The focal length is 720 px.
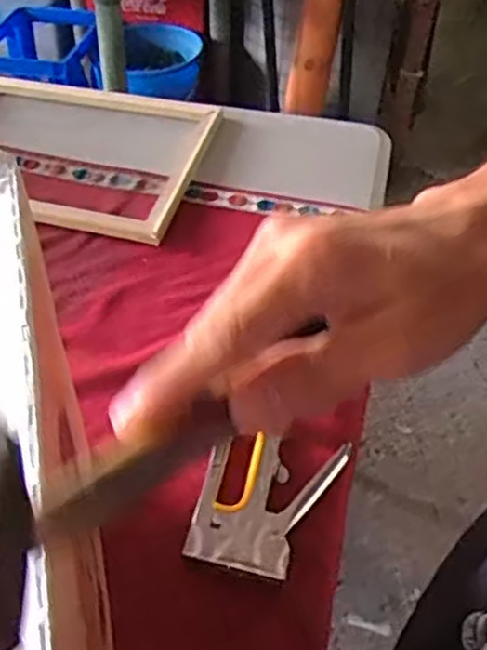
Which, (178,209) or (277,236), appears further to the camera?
(178,209)

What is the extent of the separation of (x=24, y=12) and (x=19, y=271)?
2091 mm

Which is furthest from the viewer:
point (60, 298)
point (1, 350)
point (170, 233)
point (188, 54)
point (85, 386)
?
point (188, 54)

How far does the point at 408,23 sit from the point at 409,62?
126mm

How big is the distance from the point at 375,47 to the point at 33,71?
100.5cm

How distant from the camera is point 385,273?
22.8 cm

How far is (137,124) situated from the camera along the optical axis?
1.044 m

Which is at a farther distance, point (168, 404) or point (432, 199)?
point (432, 199)

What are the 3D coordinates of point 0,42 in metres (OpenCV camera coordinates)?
(-0.718, -0.836, 2.060)

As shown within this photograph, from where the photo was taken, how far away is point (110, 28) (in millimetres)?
1793

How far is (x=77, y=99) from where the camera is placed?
3.518ft

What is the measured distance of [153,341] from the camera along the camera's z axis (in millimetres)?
753

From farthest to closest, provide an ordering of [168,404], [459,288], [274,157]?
[274,157]
[459,288]
[168,404]

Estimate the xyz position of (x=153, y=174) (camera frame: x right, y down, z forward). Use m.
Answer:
(-0.118, -0.199, 0.939)

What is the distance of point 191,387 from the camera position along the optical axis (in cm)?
21.5

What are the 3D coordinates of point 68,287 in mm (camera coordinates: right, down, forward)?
(-193, -41, 786)

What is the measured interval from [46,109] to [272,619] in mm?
833

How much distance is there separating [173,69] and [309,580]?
1804 millimetres

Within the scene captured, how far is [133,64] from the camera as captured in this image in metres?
1.998

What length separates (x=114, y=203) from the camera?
0.902 meters

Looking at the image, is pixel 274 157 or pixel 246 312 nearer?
pixel 246 312

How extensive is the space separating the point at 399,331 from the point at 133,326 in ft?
1.820

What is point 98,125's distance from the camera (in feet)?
3.432
